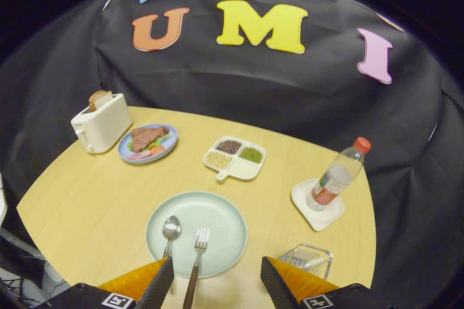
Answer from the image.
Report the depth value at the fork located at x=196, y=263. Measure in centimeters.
Maybe 28.6 centimeters.

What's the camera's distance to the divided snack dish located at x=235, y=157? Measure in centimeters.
Its depth is about 49.5 centimeters.

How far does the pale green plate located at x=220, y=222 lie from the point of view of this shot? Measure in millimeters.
About 357 millimeters from the camera.

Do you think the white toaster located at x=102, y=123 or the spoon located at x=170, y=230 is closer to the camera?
The closer one is the spoon.

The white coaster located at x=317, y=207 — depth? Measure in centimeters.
Maybe 38.1 centimeters.

